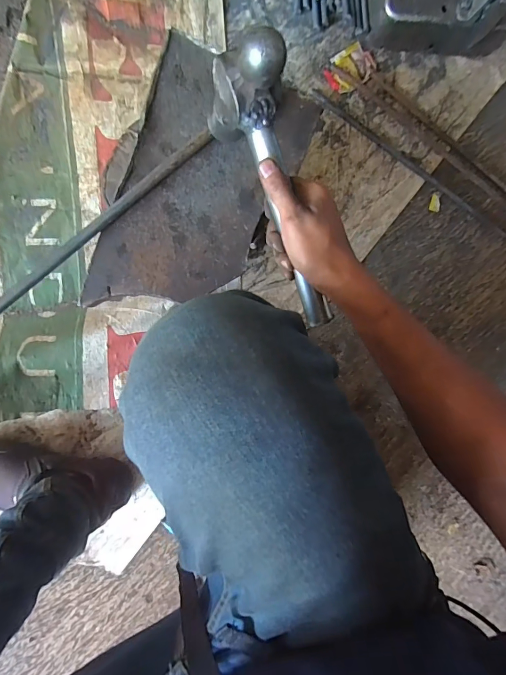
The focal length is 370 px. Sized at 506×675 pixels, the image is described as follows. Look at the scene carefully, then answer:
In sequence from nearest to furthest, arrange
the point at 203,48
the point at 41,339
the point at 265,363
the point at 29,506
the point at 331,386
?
the point at 265,363
the point at 331,386
the point at 203,48
the point at 29,506
the point at 41,339

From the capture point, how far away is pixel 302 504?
175 mm

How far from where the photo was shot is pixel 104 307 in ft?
1.979

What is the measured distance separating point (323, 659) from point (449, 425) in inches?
7.53

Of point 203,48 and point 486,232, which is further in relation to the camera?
point 486,232

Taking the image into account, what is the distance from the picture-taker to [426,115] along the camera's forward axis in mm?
697

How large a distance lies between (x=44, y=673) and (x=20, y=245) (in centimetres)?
69.4

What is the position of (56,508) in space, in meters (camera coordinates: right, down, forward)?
(-0.255, 0.221, 0.484)

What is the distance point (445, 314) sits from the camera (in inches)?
28.58

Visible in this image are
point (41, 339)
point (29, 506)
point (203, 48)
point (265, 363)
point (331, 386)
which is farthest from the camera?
point (41, 339)

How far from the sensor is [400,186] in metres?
0.697

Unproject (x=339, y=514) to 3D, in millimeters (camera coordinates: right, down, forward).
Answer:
(44, 91, 192)

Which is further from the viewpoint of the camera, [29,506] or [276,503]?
[29,506]

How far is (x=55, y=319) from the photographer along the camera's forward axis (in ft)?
1.934

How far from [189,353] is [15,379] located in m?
0.504

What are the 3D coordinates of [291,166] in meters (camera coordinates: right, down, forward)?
(0.044, -0.193, 0.421)

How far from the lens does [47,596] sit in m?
0.608

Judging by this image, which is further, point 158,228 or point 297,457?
point 158,228

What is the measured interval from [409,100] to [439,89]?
0.211 ft

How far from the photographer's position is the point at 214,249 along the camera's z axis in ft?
1.373

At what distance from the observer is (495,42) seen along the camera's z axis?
26.62 inches

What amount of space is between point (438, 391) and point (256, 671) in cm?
24.6

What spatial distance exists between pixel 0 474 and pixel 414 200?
2.719ft
